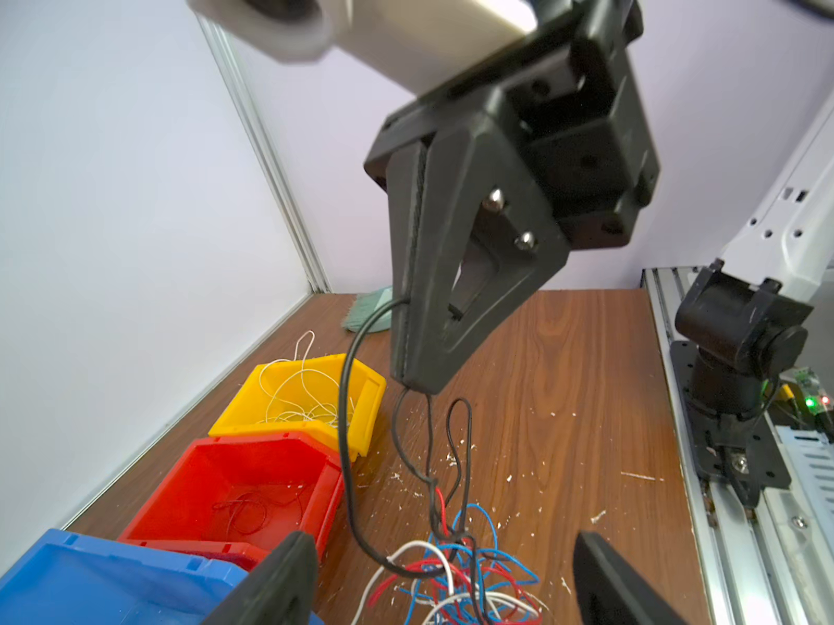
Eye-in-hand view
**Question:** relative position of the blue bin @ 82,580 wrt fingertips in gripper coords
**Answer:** Left 31.9 cm, then down 23.0 cm, then forward 12.5 cm.

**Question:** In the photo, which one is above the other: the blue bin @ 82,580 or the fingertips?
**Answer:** The fingertips.

